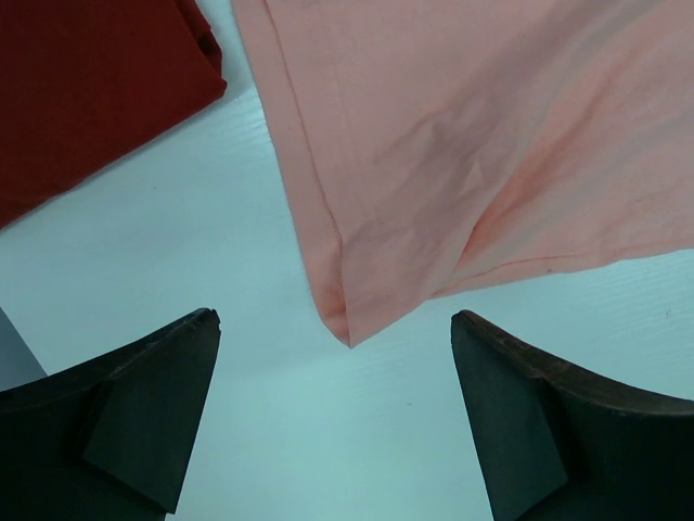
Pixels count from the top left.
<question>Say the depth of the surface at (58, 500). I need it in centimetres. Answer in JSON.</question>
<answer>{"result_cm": 7.1}</answer>
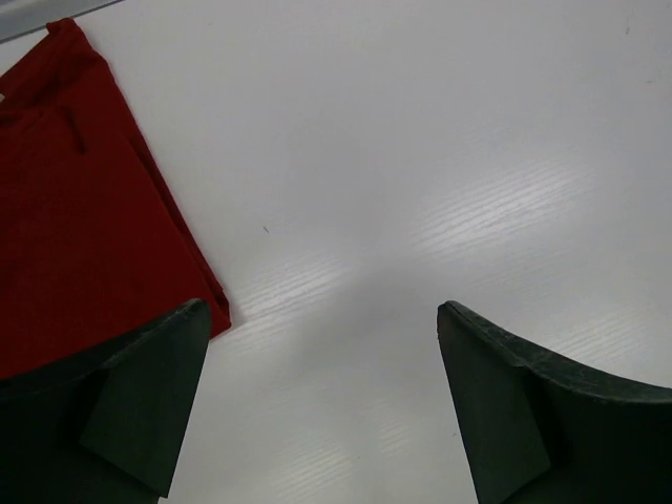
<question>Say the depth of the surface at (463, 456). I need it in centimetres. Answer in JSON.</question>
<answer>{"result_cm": 32.8}</answer>
